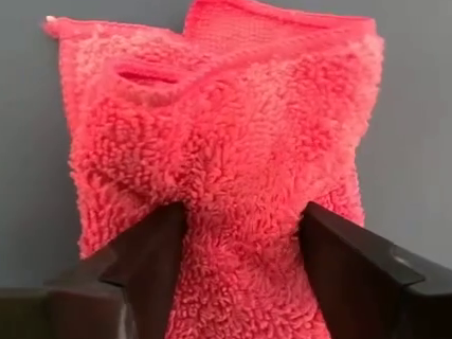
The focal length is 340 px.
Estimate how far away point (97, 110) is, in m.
0.088
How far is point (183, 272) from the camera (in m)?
0.098
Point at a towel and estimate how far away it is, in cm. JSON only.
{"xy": [217, 112], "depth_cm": 9.2}
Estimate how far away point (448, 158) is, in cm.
12.8
